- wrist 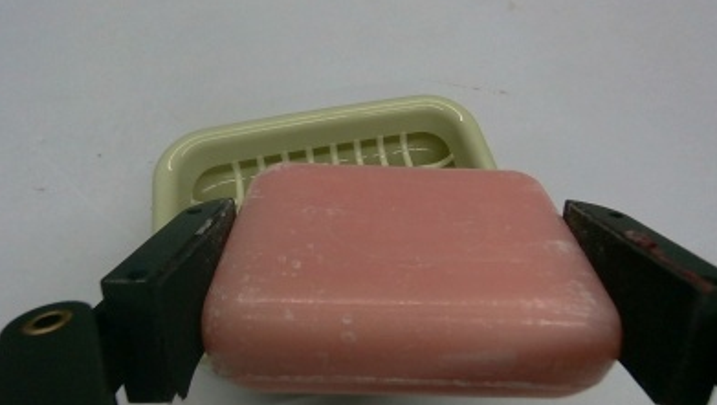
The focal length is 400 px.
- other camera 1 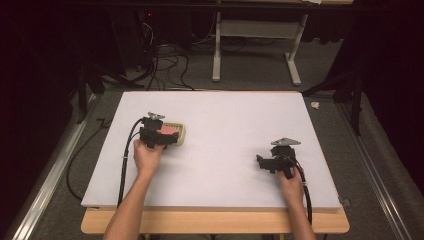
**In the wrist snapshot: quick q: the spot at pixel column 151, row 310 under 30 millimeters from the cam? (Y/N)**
N

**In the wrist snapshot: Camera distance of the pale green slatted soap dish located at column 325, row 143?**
159 millimeters

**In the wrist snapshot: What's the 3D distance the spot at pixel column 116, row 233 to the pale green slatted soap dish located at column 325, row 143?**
94 millimeters

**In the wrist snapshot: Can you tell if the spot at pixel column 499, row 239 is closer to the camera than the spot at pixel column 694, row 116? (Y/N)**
Y

